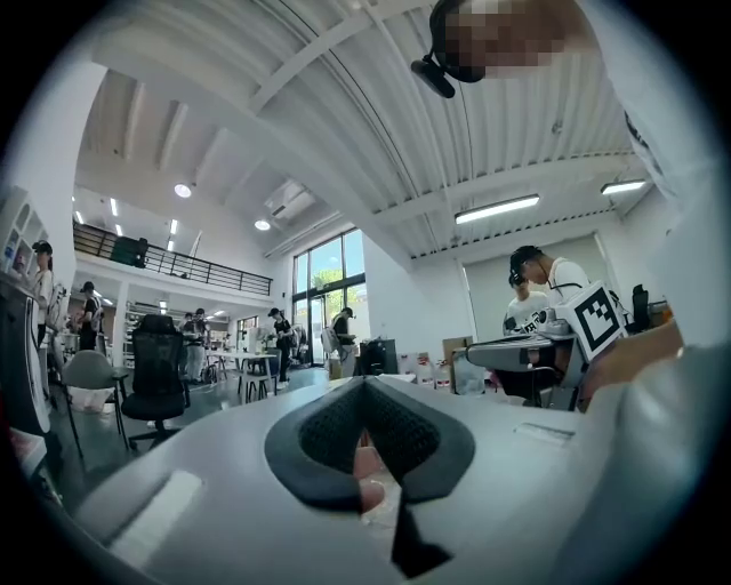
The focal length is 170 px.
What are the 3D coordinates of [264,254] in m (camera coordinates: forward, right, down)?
(6.871, -4.360, -1.594)

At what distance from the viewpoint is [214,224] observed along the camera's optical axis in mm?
4930

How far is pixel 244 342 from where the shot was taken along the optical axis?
7.404 metres

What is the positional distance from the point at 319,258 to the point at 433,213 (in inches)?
185.51

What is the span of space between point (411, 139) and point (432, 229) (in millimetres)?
1700

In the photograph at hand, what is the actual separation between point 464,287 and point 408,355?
1845mm

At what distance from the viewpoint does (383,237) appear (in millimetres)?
2548

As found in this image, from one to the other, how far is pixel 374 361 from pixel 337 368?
1.193 metres

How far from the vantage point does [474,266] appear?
134.79 inches

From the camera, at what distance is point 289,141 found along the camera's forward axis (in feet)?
3.420

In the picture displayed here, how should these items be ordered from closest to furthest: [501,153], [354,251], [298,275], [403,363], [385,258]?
[501,153]
[403,363]
[385,258]
[354,251]
[298,275]

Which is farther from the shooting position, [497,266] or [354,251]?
[354,251]

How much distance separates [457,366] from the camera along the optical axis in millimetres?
2665

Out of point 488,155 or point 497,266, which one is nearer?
point 488,155

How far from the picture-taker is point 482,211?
1799 millimetres

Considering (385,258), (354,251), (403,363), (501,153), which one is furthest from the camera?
(354,251)

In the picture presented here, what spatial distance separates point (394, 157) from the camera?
4.746 ft

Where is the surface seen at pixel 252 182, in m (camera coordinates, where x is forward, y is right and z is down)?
(4.466, -3.584, -3.506)

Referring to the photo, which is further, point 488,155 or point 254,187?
point 254,187

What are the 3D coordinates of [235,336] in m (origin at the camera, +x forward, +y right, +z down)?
(7.774, -6.796, 2.445)

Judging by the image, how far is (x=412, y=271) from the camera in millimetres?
3986

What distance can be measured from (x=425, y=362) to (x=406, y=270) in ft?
6.712

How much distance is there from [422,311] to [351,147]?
3304 mm
